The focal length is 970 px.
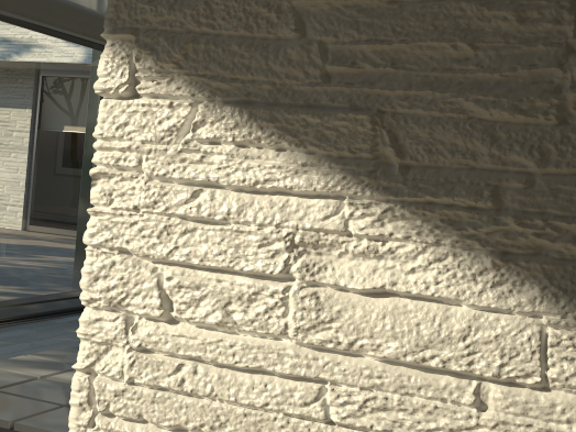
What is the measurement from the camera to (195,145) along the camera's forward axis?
1.09 m

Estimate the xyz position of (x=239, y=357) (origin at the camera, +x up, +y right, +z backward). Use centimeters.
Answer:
(-15, -5, -106)

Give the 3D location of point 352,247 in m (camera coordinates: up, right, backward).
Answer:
(-0.03, 0.07, -1.02)

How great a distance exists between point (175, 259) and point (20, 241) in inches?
235

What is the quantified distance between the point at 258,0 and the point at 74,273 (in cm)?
668

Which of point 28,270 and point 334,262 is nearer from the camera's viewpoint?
point 334,262

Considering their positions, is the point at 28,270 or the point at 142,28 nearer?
the point at 142,28

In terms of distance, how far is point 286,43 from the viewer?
1056 mm

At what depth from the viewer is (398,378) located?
3.30 ft

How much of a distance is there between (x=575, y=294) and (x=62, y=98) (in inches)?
257

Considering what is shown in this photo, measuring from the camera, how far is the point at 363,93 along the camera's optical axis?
3.35ft

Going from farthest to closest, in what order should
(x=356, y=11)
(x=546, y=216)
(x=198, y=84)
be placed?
(x=198, y=84)
(x=356, y=11)
(x=546, y=216)

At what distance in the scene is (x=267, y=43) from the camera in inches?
41.8

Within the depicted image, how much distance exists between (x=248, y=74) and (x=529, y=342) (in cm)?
40

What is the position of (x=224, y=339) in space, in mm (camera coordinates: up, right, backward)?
(-135, -70, -1073)

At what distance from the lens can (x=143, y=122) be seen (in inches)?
43.6

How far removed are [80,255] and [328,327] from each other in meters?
6.75

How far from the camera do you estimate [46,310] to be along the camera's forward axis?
712 centimetres

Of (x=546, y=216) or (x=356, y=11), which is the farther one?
(x=356, y=11)

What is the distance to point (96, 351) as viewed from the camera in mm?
1133

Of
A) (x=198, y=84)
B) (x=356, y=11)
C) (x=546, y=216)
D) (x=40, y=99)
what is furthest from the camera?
(x=40, y=99)

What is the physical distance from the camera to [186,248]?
1089 millimetres

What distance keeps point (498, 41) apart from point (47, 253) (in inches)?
255
